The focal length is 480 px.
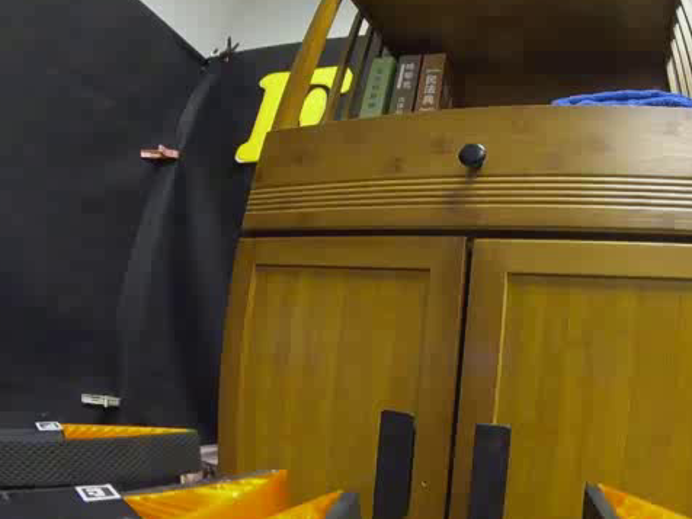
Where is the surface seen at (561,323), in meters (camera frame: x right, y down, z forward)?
(0.179, 0.061, 0.354)

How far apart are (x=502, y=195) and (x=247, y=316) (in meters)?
0.306

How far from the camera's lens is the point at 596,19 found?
65.3 centimetres

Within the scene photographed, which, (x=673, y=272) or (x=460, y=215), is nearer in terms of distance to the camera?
(x=673, y=272)

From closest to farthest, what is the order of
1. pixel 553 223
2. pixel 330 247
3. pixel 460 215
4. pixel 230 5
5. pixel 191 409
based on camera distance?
pixel 553 223
pixel 460 215
pixel 330 247
pixel 191 409
pixel 230 5

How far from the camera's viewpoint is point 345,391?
0.441 meters

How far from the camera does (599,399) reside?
1.058ft

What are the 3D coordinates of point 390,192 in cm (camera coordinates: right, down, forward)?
(4.4, -7.8, 47.1)

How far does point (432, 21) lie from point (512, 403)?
793mm

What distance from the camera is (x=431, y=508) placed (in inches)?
14.79

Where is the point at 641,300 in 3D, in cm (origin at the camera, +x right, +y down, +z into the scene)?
(24.0, 3.7, 32.4)

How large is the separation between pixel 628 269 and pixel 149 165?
117.3 centimetres

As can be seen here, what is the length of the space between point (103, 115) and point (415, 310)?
1.033 meters

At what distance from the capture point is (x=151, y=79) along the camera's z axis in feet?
3.817

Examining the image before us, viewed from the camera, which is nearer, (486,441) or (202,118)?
(486,441)

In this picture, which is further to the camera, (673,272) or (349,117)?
(349,117)

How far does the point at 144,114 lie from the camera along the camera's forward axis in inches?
45.08

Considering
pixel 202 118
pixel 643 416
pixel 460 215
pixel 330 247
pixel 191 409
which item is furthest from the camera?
pixel 202 118

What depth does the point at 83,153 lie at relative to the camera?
3.201 ft

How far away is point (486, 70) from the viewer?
88.3 cm

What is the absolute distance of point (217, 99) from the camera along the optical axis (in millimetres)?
1273

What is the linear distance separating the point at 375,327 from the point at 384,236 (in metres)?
0.105

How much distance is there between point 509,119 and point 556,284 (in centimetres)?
20.2
